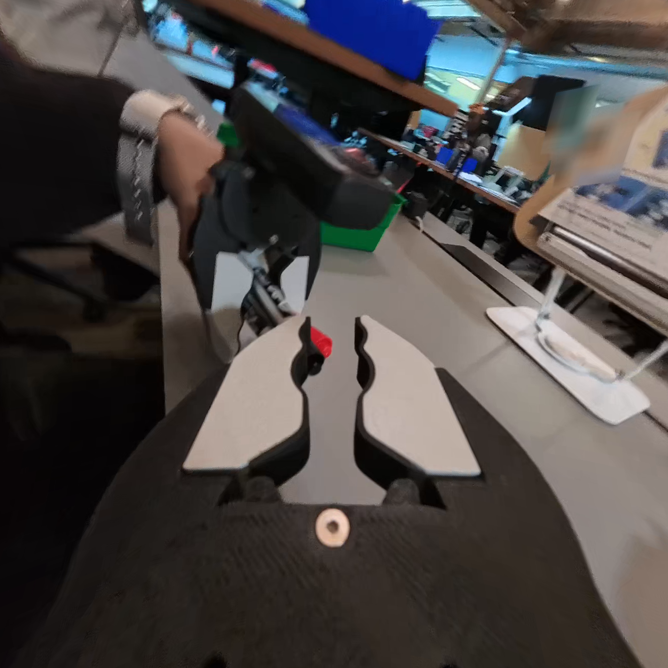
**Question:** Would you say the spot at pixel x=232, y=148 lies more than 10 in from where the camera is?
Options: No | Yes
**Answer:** No

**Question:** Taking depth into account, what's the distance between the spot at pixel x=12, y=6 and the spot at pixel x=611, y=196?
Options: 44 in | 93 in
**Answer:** 44 in

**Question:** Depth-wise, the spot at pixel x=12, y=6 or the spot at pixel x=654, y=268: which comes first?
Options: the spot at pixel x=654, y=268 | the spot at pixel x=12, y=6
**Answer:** the spot at pixel x=654, y=268

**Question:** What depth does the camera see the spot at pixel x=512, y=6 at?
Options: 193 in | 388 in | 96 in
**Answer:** 193 in

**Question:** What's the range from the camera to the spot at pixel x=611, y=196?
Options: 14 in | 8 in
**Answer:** 14 in

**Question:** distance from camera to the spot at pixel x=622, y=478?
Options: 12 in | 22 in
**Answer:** 12 in

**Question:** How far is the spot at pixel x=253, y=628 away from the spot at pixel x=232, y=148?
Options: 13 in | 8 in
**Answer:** 8 in

